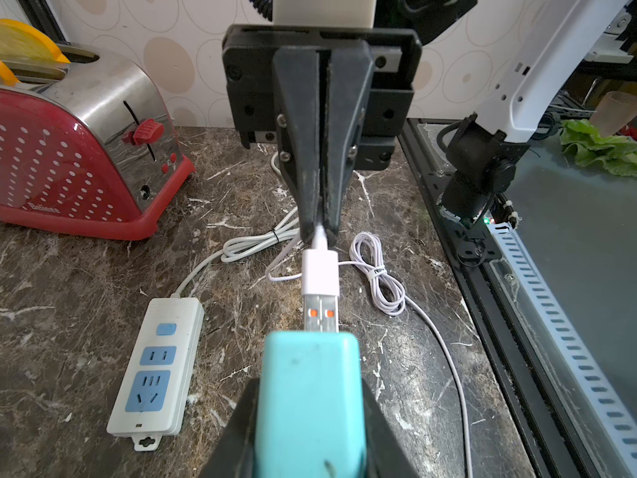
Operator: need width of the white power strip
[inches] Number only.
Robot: 2.6
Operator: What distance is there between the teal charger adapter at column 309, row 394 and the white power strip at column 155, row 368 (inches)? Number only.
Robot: 10.9
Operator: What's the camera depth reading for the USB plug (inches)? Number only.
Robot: 3.8
